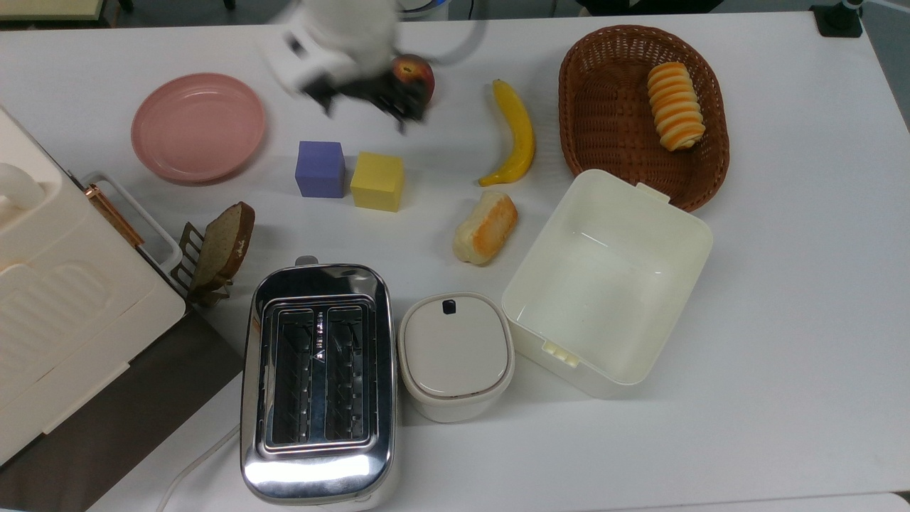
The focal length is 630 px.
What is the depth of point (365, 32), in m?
0.550
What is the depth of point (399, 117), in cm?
73.4
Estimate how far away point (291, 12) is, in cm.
57.7
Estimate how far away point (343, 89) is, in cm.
65.0
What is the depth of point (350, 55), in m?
0.572
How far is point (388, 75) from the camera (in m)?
0.656
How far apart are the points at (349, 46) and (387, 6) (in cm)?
4.8
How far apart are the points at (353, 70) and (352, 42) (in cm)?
4.5
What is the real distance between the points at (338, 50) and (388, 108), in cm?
14.6
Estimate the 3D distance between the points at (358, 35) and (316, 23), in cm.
3.7
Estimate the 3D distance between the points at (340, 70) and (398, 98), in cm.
13.7
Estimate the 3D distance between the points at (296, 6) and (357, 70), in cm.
7.7
